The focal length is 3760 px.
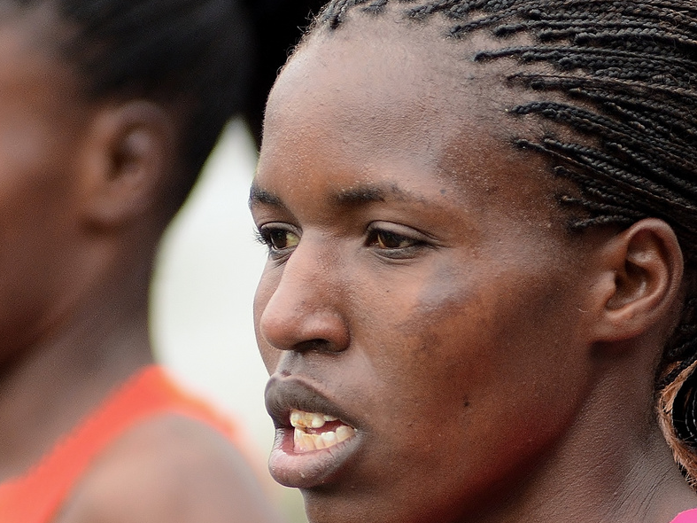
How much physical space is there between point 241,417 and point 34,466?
1059cm

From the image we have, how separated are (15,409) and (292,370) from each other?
2311 millimetres

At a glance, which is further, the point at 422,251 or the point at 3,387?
the point at 3,387

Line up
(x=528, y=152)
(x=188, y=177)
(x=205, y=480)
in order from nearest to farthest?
(x=528, y=152), (x=205, y=480), (x=188, y=177)

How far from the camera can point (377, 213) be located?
335cm

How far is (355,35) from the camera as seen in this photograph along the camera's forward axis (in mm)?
3494

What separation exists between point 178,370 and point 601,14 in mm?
13644

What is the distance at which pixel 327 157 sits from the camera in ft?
11.1

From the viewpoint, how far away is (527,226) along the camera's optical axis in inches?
131

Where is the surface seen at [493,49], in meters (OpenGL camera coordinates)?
(0.13, 0.19, -3.37)

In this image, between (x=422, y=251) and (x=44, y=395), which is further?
(x=44, y=395)

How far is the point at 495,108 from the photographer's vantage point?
10.9ft

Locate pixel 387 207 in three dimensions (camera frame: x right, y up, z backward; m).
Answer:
(0.03, 0.05, -3.34)

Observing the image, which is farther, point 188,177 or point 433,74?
point 188,177

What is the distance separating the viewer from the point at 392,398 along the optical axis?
3348 millimetres

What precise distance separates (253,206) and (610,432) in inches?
16.1

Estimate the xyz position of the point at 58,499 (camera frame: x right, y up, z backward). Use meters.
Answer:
(-0.40, -0.33, -5.20)

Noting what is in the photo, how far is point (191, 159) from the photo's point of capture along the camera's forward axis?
589cm

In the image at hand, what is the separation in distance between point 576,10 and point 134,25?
94.0 inches

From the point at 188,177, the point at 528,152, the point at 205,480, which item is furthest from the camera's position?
the point at 188,177

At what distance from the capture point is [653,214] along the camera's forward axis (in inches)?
133

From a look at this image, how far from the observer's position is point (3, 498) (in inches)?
217

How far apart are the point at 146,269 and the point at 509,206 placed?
251cm
